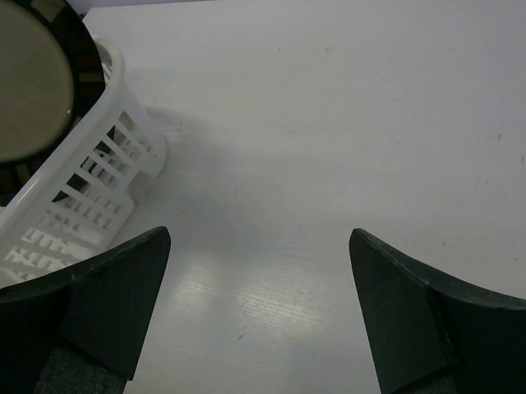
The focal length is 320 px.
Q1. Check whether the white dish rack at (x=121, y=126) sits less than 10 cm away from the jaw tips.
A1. No

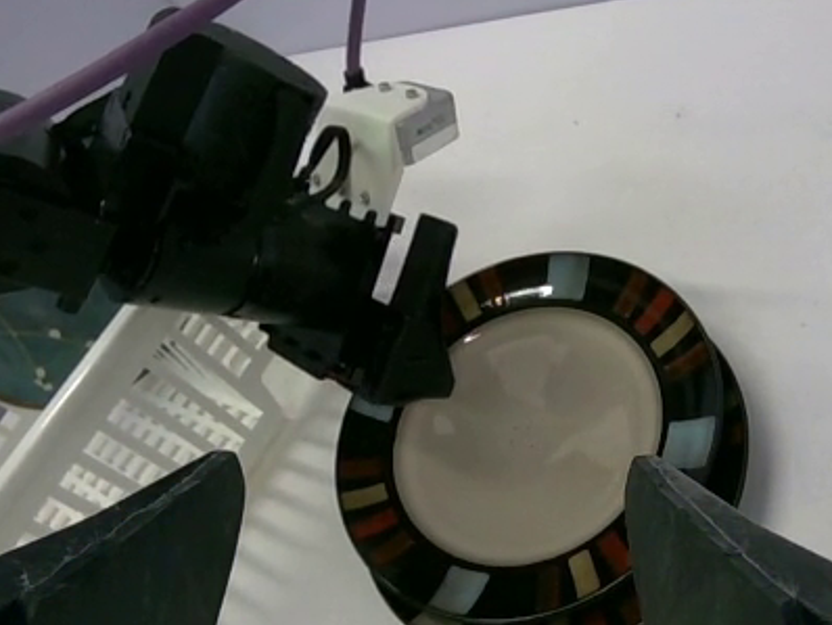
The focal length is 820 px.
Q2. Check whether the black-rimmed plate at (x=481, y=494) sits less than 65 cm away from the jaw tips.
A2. Yes

